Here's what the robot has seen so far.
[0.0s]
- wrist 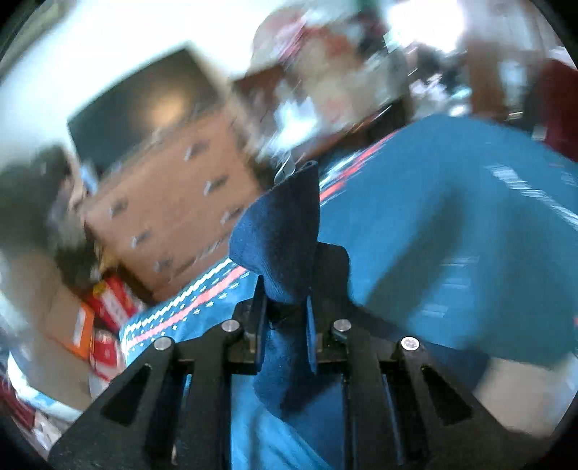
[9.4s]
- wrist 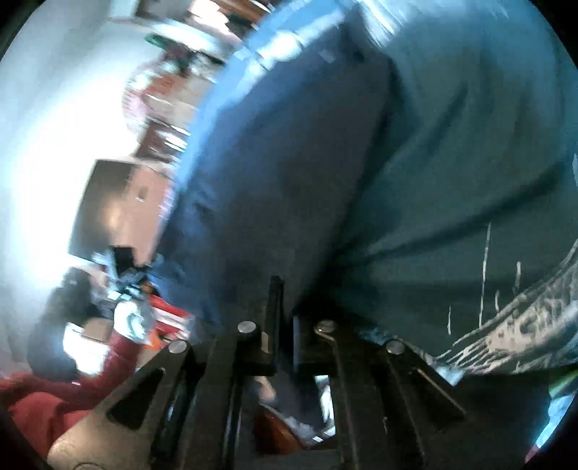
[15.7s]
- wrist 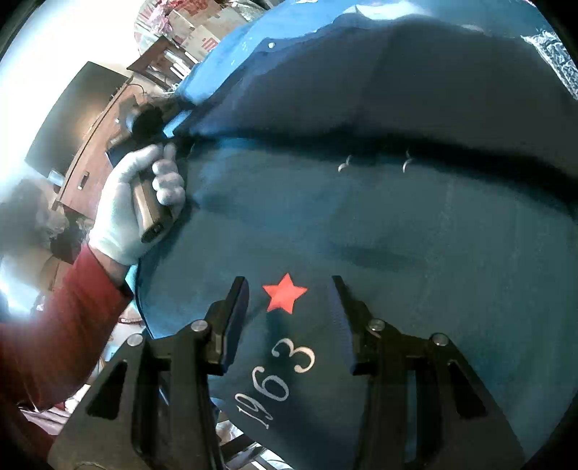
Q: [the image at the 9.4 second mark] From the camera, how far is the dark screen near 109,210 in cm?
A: about 139.5 cm
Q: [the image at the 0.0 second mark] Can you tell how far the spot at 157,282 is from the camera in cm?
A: about 99.2 cm
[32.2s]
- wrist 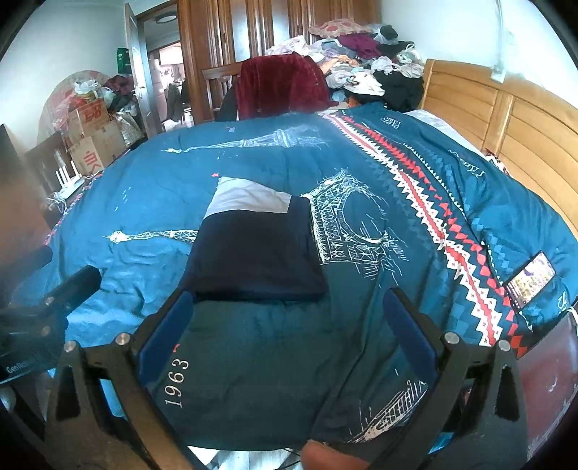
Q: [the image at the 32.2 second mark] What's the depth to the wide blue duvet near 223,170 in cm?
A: about 73.4 cm
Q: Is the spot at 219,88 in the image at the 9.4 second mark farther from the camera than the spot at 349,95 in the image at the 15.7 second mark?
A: yes
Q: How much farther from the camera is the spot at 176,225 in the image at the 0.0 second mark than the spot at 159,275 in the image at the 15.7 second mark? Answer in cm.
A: 77.1 cm
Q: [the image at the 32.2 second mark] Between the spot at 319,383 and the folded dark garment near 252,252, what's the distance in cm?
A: about 25.7 cm
